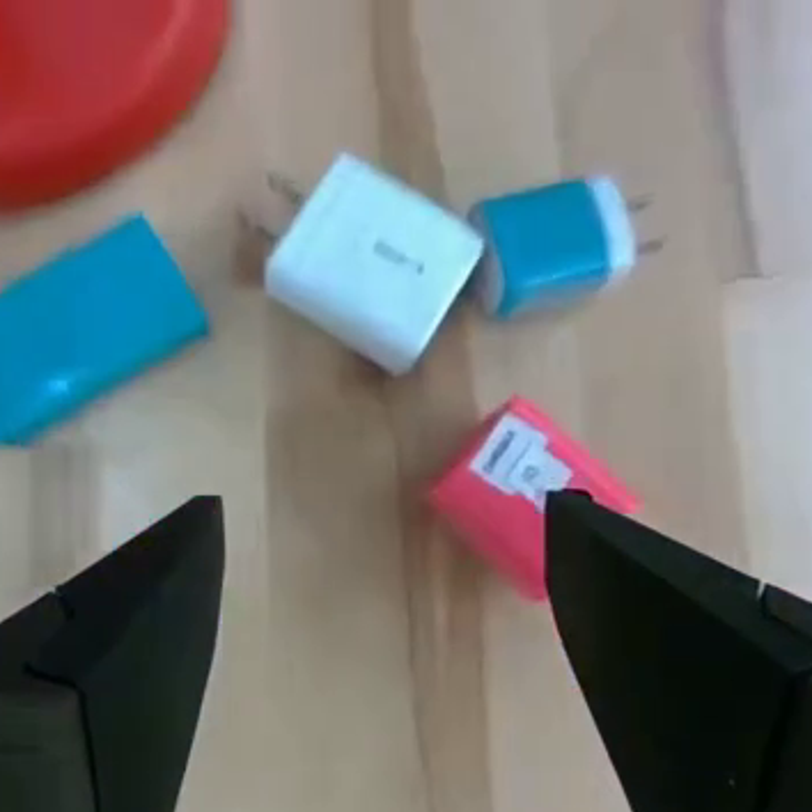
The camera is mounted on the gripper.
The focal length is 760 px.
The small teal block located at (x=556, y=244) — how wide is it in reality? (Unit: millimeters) 40 mm
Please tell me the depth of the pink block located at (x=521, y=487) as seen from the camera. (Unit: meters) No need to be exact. 0.18 m
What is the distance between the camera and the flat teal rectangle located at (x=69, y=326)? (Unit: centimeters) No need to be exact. 20 cm
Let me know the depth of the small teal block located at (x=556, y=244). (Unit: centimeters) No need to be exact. 20 cm
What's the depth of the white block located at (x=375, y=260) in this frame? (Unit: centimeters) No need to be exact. 20 cm
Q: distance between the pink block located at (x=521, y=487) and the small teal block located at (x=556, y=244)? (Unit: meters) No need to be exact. 0.06 m
